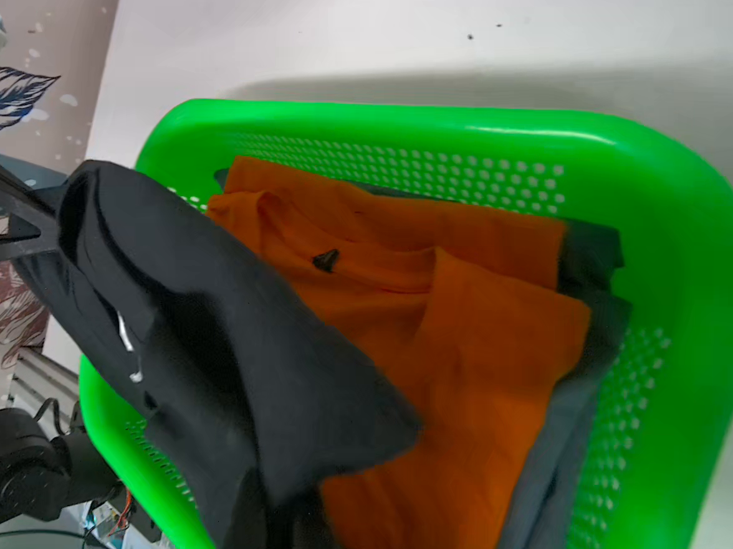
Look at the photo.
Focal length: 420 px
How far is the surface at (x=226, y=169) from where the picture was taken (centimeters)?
about 34.6 centimeters
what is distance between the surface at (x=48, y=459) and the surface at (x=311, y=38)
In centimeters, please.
about 42.0 centimeters
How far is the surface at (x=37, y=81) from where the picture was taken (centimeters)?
about 53.8 centimeters
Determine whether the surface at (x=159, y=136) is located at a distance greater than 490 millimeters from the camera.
no
